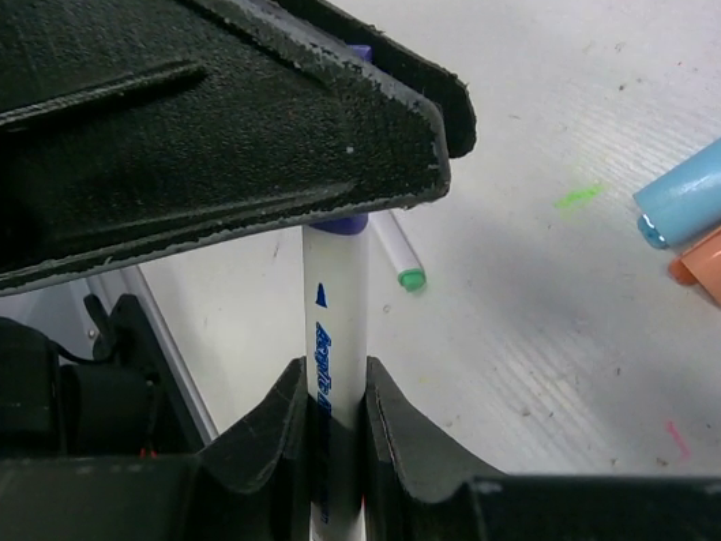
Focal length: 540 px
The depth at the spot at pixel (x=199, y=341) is 37.9 cm.
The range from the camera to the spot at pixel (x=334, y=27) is 9.3 cm.
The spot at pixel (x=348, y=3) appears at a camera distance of 33.9 cm.
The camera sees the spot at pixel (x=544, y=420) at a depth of 21.8 cm.
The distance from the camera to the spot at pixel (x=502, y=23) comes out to 26.3 cm.
